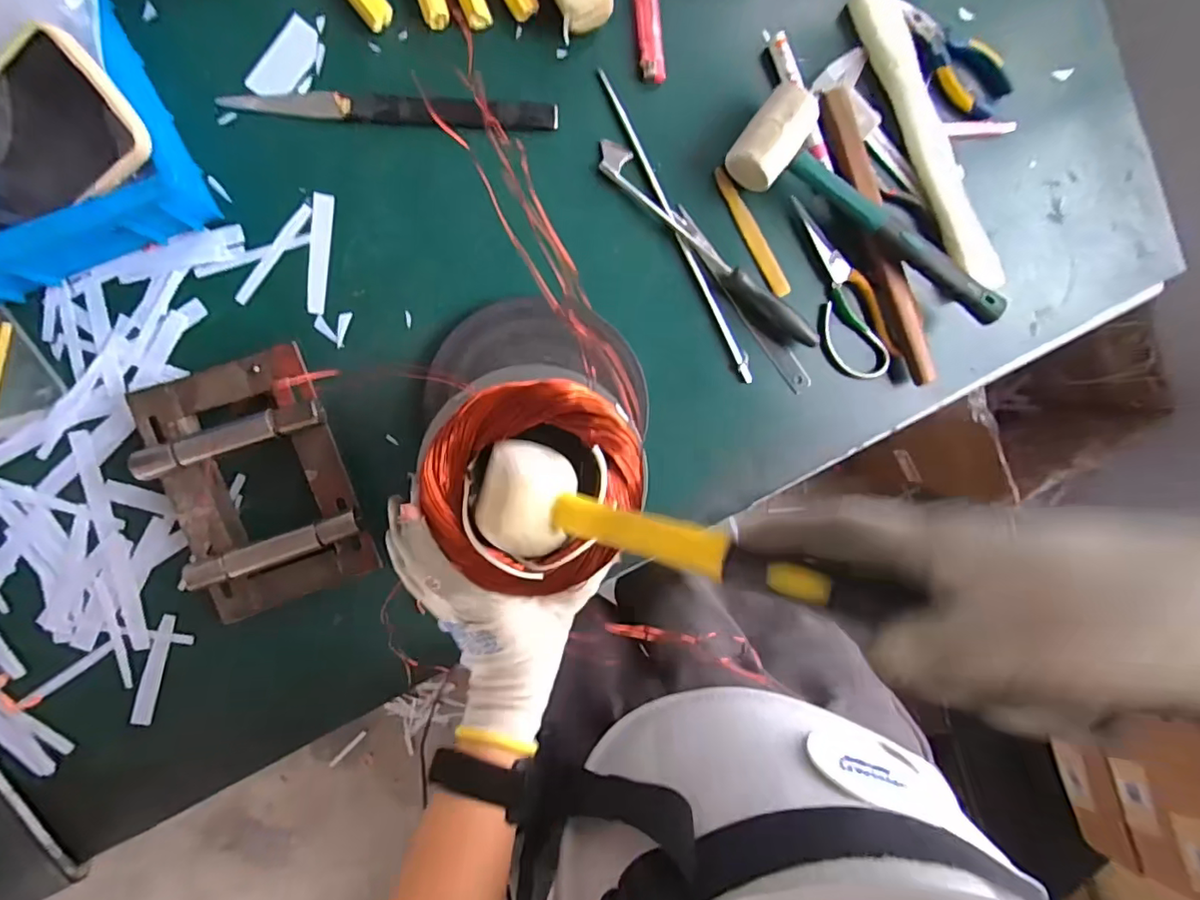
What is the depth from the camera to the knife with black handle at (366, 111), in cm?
45.5
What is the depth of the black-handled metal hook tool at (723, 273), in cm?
49.1
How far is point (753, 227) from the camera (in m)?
0.503
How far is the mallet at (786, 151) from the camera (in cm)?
49.4
